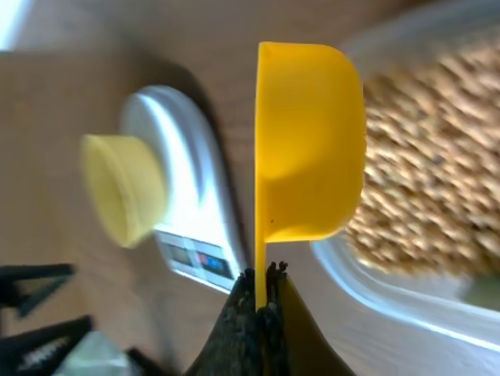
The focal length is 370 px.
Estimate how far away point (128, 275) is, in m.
0.67
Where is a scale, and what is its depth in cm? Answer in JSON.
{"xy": [161, 117], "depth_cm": 33.3}
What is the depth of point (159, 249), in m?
0.52
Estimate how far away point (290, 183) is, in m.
0.10
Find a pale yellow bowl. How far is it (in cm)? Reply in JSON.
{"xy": [119, 161], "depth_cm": 33.2}
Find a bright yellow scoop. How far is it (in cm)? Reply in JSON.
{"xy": [308, 90], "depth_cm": 10.1}
